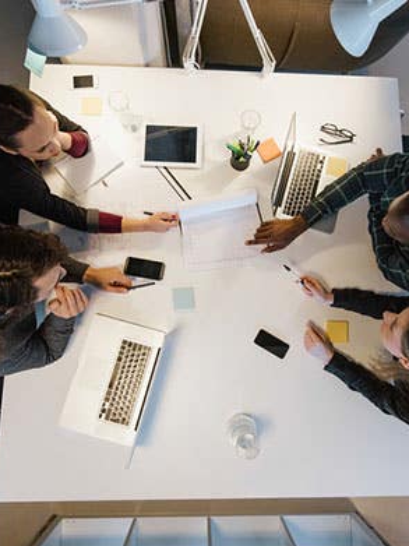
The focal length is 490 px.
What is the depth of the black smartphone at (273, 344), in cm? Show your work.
Edge pixels: (256, 334), (287, 353)
Real size parallel to the image plane ≈ 11.7 cm
Size in pixels = √((287 − 256)² + (353 − 334)²) = 36 px
Depth = focal length × real size ÷ size in pixels = 490 × 11.7 ÷ 36 = 159.2 cm
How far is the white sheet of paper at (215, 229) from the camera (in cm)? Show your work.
Edge pixels: (178, 218), (262, 218)
Real size parallel to the image plane ≈ 27.7 cm
Size in pixels = 262 − 178 = 84 px
Depth = focal length × real size ÷ size in pixels = 490 × 27.7 ÷ 84 = 161.6 cm
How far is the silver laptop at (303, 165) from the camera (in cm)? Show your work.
Edge pixels: (297, 118), (273, 212)
Real size parallel to the image plane ≈ 33.4 cm
Size in pixels = √((297 − 273)² + (212 − 118)²) = 97 px
Depth = focal length × real size ÷ size in pixels = 490 × 33.4 ÷ 97 = 168.7 cm
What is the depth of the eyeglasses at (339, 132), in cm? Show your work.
Edge pixels: (319, 131), (355, 133)
Real size parallel to the image plane ≈ 12.9 cm
Size in pixels = √((355 − 319)² + (133 − 131)²) = 36 px
Depth = focal length × real size ÷ size in pixels = 490 × 12.9 ÷ 36 = 175.6 cm
